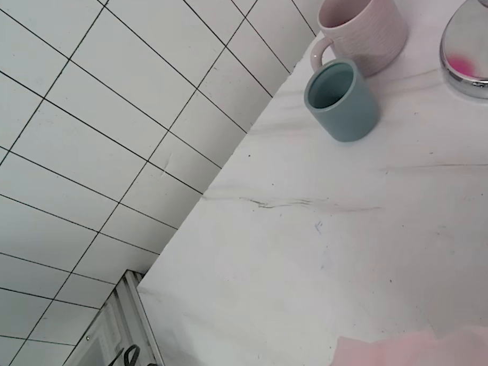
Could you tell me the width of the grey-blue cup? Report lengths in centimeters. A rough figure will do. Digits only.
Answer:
7
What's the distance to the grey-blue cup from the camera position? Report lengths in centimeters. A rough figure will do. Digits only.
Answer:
42
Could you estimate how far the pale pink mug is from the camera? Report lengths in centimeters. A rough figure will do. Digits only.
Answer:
44
